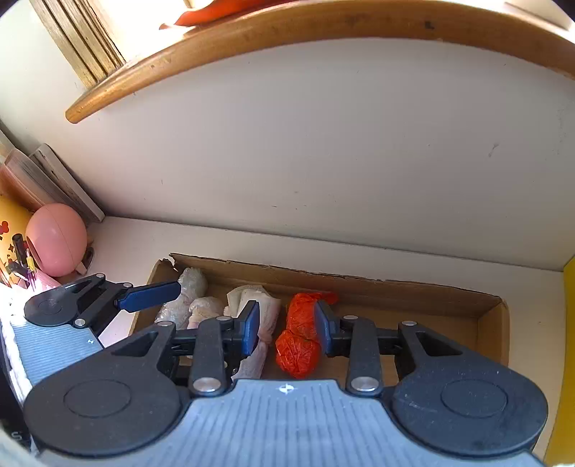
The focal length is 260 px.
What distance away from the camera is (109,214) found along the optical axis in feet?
1.474

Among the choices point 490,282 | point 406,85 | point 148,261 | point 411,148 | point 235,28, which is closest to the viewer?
point 235,28

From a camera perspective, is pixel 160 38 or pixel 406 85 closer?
pixel 406 85

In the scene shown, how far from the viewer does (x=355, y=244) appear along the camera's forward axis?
254 millimetres

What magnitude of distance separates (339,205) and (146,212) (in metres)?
0.305

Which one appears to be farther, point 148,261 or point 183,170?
point 148,261

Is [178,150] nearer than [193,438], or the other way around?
[193,438]

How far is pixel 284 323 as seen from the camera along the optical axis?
0.232 metres

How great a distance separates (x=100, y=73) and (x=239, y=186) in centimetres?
16.7

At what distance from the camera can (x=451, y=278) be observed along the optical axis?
21.6 centimetres

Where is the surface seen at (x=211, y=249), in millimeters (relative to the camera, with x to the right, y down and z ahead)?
(-90, 3, 319)

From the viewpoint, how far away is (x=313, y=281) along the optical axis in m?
0.214

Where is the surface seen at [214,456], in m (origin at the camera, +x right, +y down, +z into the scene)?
(-0.013, 0.037, 0.035)

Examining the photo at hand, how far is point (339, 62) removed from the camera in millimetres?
110

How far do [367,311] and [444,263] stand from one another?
0.294ft

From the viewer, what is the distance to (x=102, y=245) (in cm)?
40.3

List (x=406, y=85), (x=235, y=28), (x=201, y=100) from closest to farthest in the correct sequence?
(x=235, y=28)
(x=406, y=85)
(x=201, y=100)

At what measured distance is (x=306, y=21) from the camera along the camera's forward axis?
73 millimetres

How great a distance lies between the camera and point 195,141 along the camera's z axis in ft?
0.666

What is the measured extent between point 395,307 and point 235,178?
17.9 centimetres

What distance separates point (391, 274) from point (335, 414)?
20.8 cm

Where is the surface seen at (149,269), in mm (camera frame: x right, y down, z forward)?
(-187, 32, 335)

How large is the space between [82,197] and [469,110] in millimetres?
528
